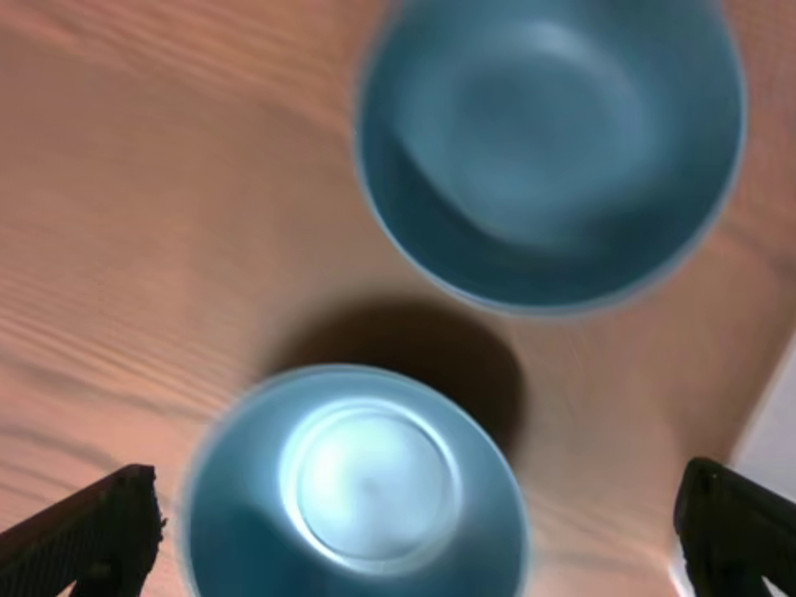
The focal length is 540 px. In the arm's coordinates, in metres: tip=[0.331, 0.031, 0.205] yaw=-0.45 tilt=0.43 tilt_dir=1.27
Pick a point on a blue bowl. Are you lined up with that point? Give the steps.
Blue bowl: at (553, 123)
Going straight down, the gripper lands at: (429, 345)
Error right in the picture ≈ 0.067 m
Error up in the picture ≈ 0.124 m
Picture right, in the arm's axes = (cos(yaw), sin(yaw)) = (cos(-0.45), sin(-0.45)) = (0.900, -0.435)
Picture up, in the arm's axes = (-sin(yaw), cos(yaw)) = (0.435, 0.900)
Move = error right × picture right + error up × picture up = 0.067 × (0.900, -0.435) + 0.124 × (0.435, 0.900) = (0.114, 0.082) m
Target = tip + move = (0.331, 0.031) + (0.114, 0.082) = (0.445, 0.113) m
Length of the move = √(0.114² + 0.082²) = 0.140 m
Lined up (within 0.02 m)? 0.140 ≥ 0.02, so no
